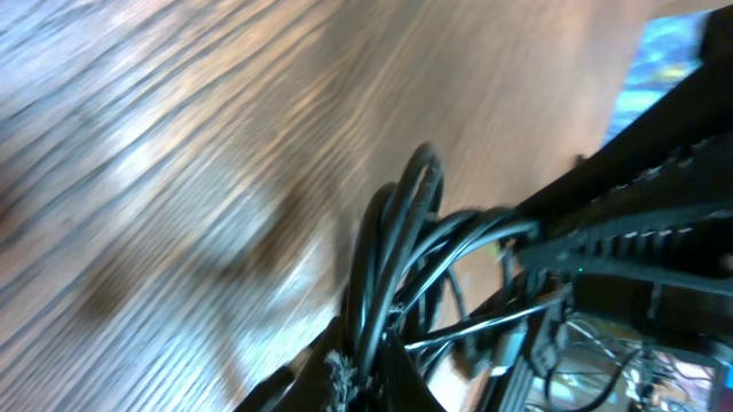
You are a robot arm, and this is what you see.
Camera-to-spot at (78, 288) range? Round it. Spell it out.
eleven centimetres
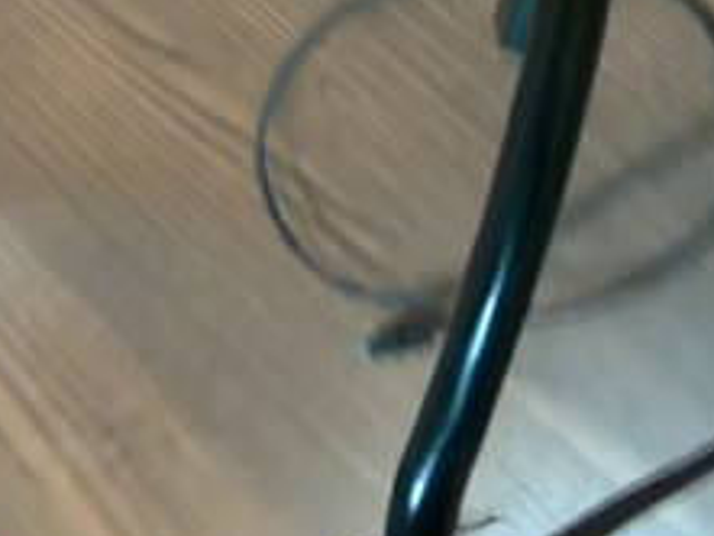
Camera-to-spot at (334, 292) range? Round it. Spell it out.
thirty-nine centimetres
